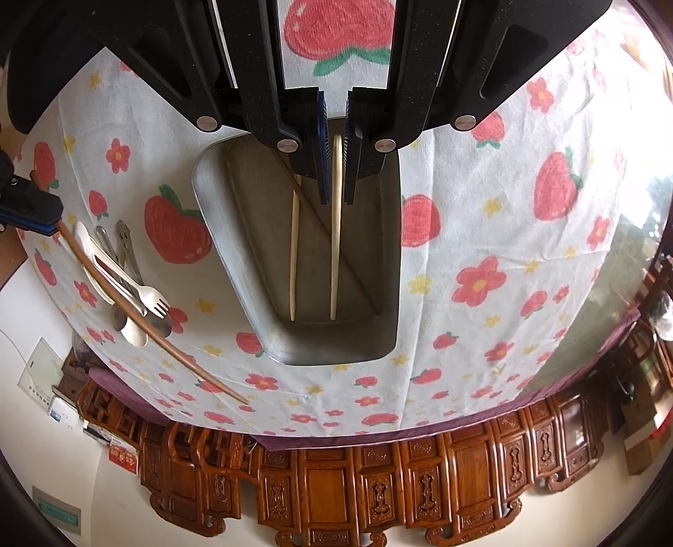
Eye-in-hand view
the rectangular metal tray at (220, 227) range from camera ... 167 mm
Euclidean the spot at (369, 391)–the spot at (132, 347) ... 426 mm
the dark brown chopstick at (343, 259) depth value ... 232 mm
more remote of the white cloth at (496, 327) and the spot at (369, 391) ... the spot at (369, 391)
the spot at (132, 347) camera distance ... 337 mm
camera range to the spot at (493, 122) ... 158 mm
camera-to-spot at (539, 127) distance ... 154 mm
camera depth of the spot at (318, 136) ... 76 mm
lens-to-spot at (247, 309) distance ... 196 mm
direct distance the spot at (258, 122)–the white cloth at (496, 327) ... 367 mm
